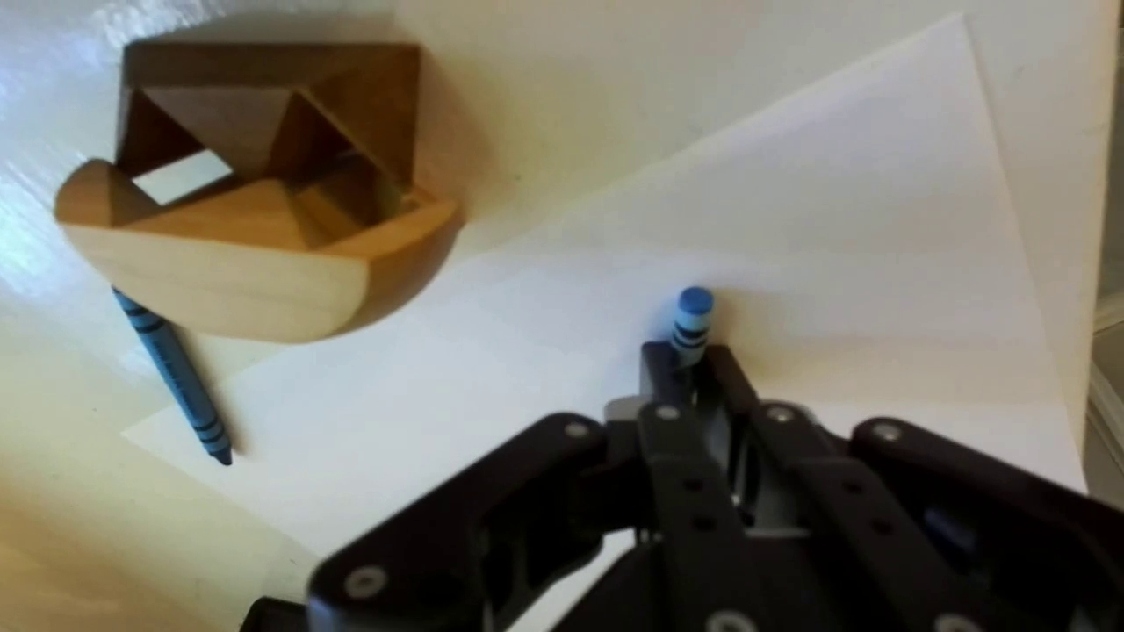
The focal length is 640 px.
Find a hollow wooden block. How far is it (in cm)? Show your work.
Location: (219, 281)
Edges: (257, 339), (259, 43)
Span in pixels = √((259 − 257)² + (339 − 43)²) = 296 px
Real span ≈ 5.7 cm
Depth = focal length × real span ÷ span in pixels = 640 × 5.7 ÷ 296 = 12.3 cm
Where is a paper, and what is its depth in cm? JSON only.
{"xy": [897, 219], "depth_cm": 13.5}
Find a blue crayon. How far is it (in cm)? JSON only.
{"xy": [693, 320], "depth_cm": 15.3}
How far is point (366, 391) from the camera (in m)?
0.200
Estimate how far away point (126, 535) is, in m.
0.295
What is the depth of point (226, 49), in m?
0.124
